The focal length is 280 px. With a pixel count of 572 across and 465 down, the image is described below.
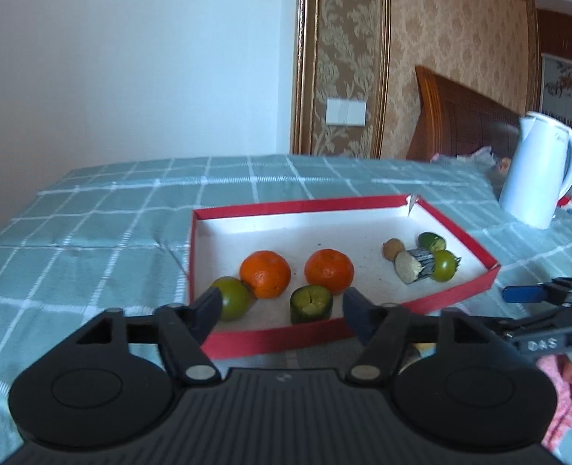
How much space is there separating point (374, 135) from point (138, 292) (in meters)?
0.998

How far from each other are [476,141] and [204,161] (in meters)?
1.447

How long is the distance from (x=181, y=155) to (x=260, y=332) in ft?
2.530

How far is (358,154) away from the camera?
1.003 meters

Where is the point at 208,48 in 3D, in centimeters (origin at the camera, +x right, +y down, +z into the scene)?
(-23.1, -54.7, 68.7)

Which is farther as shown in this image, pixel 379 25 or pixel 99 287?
pixel 379 25

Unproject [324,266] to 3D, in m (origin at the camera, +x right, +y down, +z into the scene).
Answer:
(0.033, 0.029, 0.238)

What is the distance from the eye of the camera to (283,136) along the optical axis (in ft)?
2.881

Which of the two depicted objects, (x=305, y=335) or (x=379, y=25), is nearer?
(x=305, y=335)

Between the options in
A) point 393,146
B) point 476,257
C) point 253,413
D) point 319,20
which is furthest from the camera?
point 393,146

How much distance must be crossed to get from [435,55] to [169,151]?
126.0 centimetres

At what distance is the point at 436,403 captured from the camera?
45mm

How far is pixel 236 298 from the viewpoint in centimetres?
20.6

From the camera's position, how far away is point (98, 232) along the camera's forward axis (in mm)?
316

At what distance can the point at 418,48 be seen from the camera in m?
0.955

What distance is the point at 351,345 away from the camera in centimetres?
20.2

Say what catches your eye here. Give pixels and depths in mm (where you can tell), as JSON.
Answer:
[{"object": "red tray", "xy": [276, 339], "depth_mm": 182}, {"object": "green tomato", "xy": [233, 298], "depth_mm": 205}, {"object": "white kettle", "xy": [536, 174]}, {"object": "wooden headboard", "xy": [465, 117], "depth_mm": 1153}]

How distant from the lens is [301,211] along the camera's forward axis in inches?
13.84
